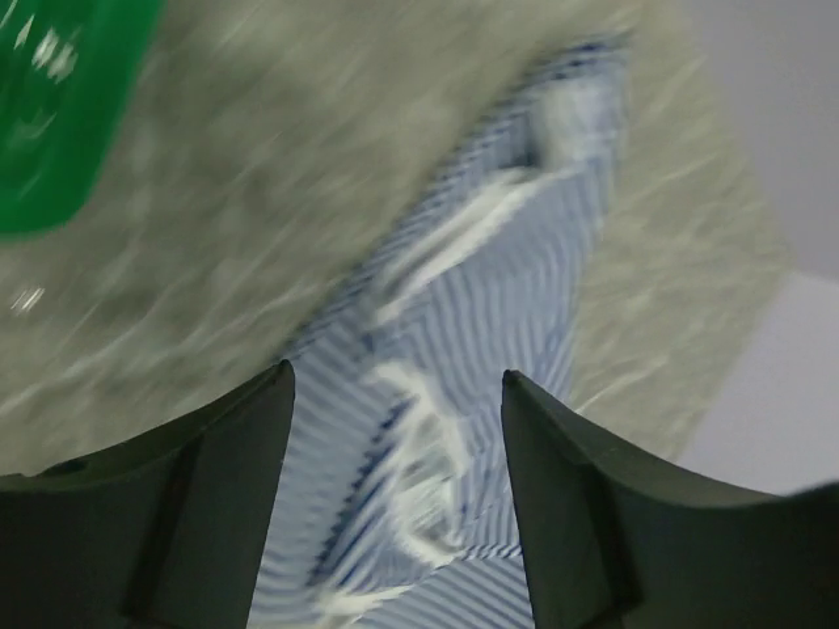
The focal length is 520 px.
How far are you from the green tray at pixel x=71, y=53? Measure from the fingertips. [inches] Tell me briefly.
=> The green tray at pixel x=71, y=53 is 4.2 inches away.
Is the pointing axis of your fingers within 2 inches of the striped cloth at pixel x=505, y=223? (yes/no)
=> No.
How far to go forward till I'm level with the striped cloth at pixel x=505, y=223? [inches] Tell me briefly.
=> 5.9 inches forward.
